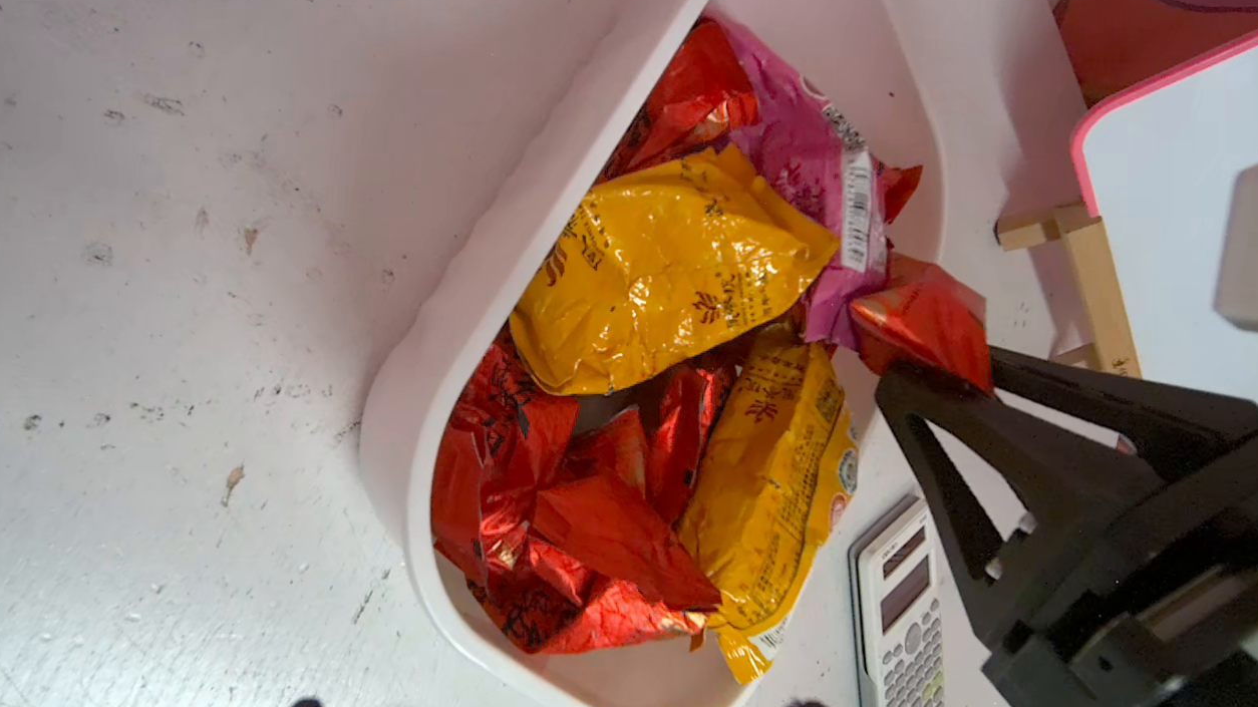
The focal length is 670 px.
Prompt: Which way should I slide the picture under the crop box to centre the red sachet at [921, 322], left or right?
Options: left | right
Response: left

Prompt: To remove the red sachet at [921, 322] from the shot by discarding one half, left or right, which half goes?
Options: right | left
Response: right

